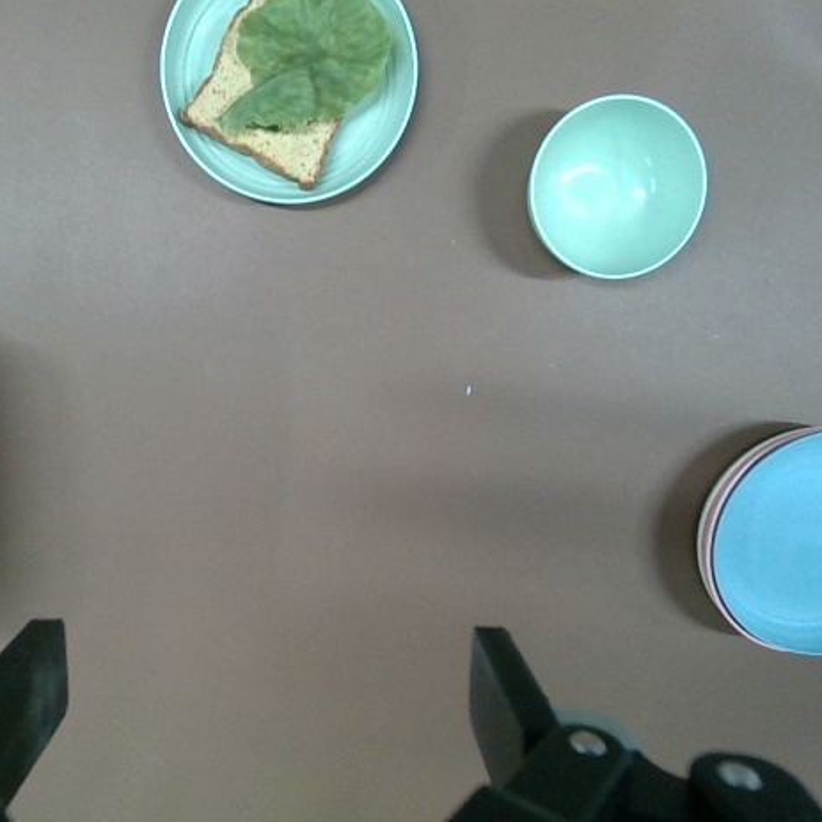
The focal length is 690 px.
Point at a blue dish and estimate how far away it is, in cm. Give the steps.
Pixel: (805, 542)
Edge pixels: (785, 432), (785, 650)
Apparent size = 650 - 432 = 218 px
Physical size ≈ 19.1 cm
Depth = focal length · physical size / apparent size = 690 · 19.1 / 218 = 60.5 cm
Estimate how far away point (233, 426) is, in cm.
59.1
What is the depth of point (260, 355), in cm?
58.3
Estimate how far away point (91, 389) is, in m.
0.586
